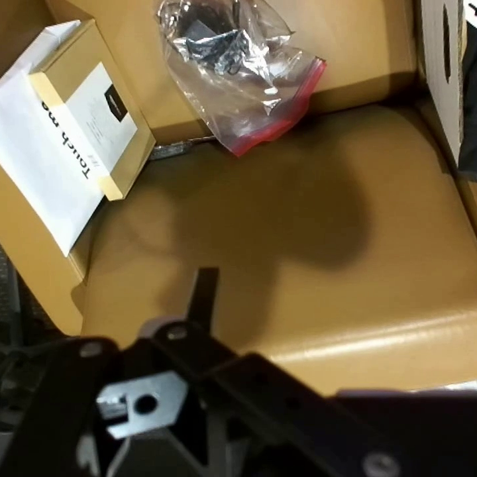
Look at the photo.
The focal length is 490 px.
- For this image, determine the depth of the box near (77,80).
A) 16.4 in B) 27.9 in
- B) 27.9 in
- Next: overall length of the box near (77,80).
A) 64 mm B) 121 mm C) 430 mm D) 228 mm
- D) 228 mm
